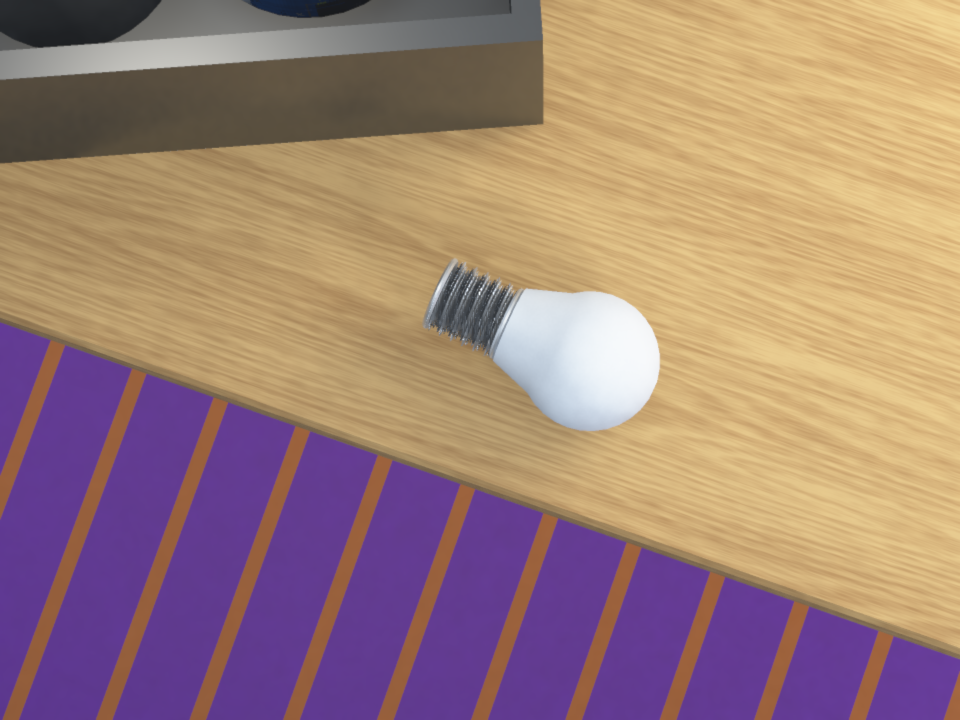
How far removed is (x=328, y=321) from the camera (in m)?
0.897

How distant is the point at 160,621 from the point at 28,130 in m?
0.870

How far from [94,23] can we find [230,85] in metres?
0.088

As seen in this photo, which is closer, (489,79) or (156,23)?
(489,79)

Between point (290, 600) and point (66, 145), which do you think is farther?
point (290, 600)

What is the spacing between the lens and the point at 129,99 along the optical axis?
32.45 inches

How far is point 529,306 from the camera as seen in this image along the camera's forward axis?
2.823 ft

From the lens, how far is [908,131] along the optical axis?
900mm

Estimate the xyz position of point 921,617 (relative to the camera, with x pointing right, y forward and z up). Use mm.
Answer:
(145, 881, -85)

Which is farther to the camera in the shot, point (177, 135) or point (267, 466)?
point (267, 466)

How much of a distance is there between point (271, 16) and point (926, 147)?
0.739 ft

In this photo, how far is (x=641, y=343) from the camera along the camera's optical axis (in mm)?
856

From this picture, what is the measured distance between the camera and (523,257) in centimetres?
89.8

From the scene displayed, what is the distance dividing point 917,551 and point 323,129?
0.241m

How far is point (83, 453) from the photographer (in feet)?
5.599

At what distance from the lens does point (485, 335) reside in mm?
866

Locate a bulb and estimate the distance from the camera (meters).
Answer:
(554,345), 0.852 meters

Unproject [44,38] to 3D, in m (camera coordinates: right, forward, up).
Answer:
(-0.145, 0.891, 0.107)
